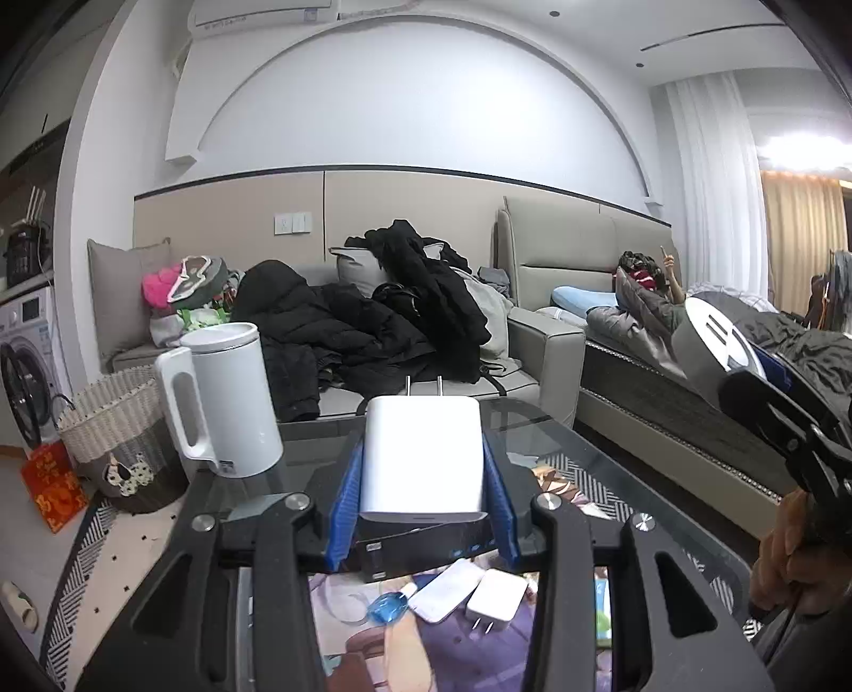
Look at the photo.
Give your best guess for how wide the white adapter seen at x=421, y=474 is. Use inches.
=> Approx. 1.5 in
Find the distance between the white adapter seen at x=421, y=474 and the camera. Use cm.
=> Approx. 9.8 cm
